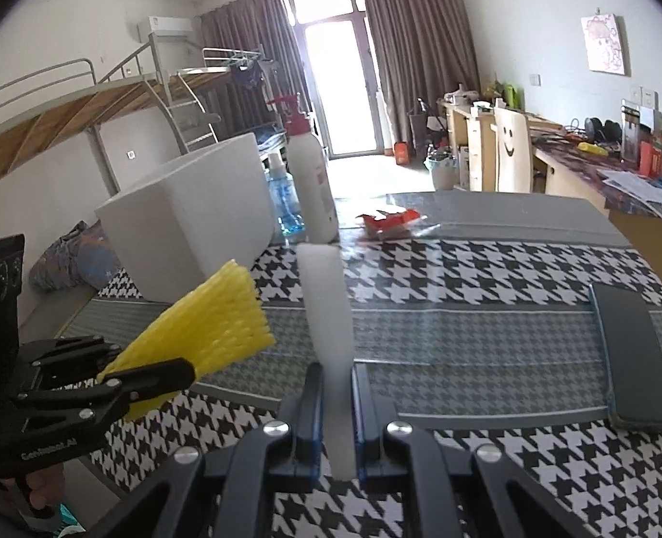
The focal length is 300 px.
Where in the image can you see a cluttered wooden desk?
(572, 155)

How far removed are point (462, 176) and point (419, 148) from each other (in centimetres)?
91.7

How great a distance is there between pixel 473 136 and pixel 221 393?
1918 millimetres

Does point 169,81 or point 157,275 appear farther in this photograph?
point 169,81

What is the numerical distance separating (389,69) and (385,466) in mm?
3771

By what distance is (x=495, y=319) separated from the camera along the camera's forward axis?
0.226m

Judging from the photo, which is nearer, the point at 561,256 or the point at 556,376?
the point at 556,376

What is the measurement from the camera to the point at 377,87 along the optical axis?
10.394ft

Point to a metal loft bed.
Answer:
[110,94]

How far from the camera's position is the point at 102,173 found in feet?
6.410

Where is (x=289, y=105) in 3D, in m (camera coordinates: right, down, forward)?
(-0.050, -0.199, 0.315)

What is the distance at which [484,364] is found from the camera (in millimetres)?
193

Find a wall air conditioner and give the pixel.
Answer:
[165,28]

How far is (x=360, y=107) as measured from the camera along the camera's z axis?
11.116 feet

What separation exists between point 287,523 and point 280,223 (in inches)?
14.95

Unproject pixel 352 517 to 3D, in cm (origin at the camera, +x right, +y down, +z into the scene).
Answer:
(1.2, 14.1, 12.5)

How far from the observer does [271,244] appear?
42.4cm

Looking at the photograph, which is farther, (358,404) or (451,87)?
(451,87)

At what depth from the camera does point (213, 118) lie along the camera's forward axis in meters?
1.803

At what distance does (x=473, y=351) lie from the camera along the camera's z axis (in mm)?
205
